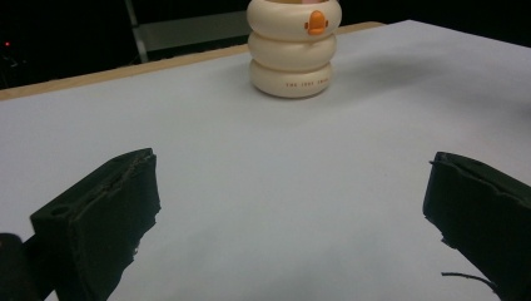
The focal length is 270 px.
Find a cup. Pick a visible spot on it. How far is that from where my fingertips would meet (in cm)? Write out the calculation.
Where the fingertips would meet: pixel (290, 166), depth ≈ 11.2 cm
Cup: pixel (294, 48), depth ≈ 27.7 cm
Forward = object depth − fingertip depth = 27.7 − 11.2 = 16.5 cm
Right of the fingertips ≈ 2.1 cm
Down from the fingertips ≈ -11.1 cm
Straight-line distance = √(forward² + right² + down²) = √(16.5² + 2.1² + (-11.1)²) = 20.0 cm
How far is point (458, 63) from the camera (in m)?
0.409
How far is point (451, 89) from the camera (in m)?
0.339
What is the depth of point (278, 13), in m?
0.263
